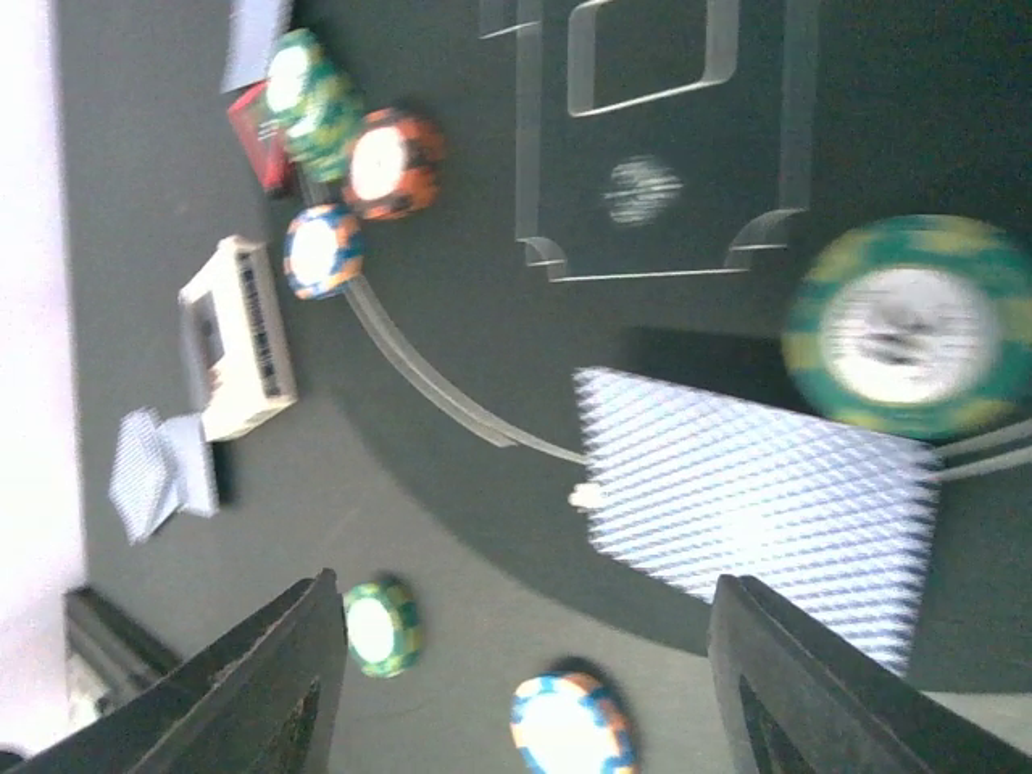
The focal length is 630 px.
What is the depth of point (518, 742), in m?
0.229
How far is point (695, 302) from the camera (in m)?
0.173
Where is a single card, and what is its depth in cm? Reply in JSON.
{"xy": [758, 500], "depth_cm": 15.8}
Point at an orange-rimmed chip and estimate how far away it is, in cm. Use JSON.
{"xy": [395, 162], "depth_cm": 23.2}
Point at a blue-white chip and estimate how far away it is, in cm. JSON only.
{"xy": [323, 250], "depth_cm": 27.3}
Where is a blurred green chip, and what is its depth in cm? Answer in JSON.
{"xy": [908, 331], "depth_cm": 11.8}
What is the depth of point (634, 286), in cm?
18.5
